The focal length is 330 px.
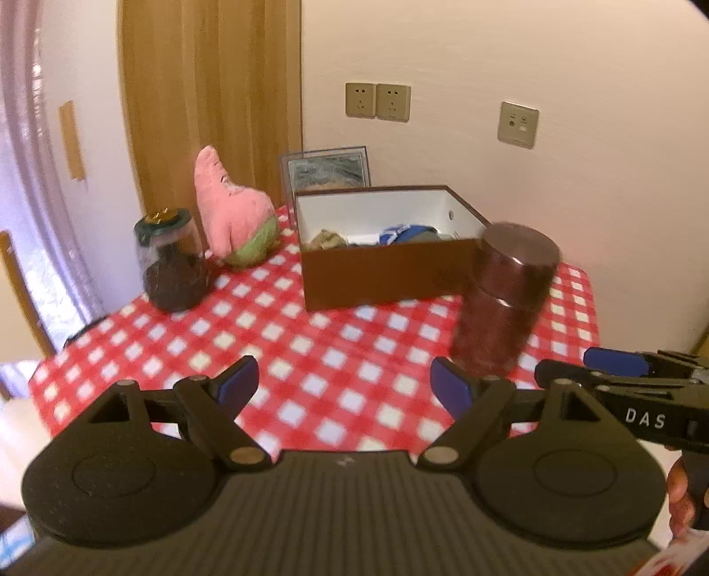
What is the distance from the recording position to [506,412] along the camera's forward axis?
0.08 meters

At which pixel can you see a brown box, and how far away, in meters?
(381, 270), 0.507 meters

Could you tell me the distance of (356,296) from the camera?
0.53 meters

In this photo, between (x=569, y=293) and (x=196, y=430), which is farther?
(x=569, y=293)

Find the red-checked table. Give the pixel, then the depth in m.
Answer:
[288, 355], 0.466 m

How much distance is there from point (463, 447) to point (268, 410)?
36.6 cm

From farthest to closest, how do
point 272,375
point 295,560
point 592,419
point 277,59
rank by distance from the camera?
1. point 277,59
2. point 272,375
3. point 592,419
4. point 295,560

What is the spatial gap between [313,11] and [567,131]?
0.68 meters

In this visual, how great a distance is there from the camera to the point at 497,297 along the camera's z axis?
34.7cm

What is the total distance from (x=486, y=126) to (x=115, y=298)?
1.22 metres

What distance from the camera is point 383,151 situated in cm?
78.0

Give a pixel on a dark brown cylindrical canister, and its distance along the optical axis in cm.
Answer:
(505,301), 34.2 cm

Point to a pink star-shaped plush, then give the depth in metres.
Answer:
(231, 213), 0.573 metres

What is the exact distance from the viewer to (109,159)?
523 millimetres

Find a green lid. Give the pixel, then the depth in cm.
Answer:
(153,227), 45.3 cm

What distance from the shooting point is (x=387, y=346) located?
0.48 m

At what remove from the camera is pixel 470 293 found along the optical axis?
387 mm

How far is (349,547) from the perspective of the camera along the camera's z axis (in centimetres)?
3.8

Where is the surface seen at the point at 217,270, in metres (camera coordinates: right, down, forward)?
(-0.254, -0.021, 0.630)

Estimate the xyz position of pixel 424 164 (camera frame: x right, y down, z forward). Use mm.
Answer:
(191, -280, 745)

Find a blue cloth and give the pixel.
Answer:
(408, 233)

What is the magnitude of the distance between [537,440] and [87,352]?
0.61m

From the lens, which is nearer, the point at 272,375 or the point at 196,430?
the point at 196,430
